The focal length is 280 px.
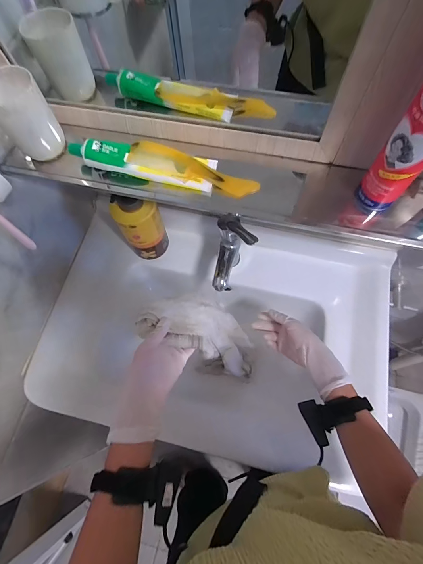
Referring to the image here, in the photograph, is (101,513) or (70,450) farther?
(70,450)

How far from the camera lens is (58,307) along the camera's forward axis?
590 millimetres

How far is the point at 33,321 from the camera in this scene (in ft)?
1.874

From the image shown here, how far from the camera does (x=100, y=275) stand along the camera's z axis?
0.653 metres

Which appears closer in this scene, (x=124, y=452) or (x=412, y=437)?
(x=124, y=452)

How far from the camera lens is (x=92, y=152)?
396mm

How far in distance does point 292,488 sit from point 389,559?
21.7 centimetres

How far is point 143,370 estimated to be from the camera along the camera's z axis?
40.6 cm

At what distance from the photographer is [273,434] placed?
0.624m

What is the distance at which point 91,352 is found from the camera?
61.3 cm

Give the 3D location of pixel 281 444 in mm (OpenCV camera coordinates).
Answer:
(152, 351, 612)

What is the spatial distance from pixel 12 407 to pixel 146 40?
971mm

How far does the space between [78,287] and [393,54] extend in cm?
62.7

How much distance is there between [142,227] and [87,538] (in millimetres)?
461

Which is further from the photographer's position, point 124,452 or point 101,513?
point 124,452

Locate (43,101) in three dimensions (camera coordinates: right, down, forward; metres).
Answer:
(-0.227, -0.244, 0.383)

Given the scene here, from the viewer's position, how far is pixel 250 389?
667mm

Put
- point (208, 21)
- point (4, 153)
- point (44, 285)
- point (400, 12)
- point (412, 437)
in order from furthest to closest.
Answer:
point (208, 21) → point (412, 437) → point (44, 285) → point (4, 153) → point (400, 12)

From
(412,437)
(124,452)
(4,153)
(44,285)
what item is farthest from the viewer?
(412,437)

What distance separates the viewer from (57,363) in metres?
0.581

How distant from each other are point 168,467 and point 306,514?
0.186 m

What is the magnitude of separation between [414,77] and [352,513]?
0.512 m

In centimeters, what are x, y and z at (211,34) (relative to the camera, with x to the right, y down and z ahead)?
(-0.1, -132.6, 151.7)
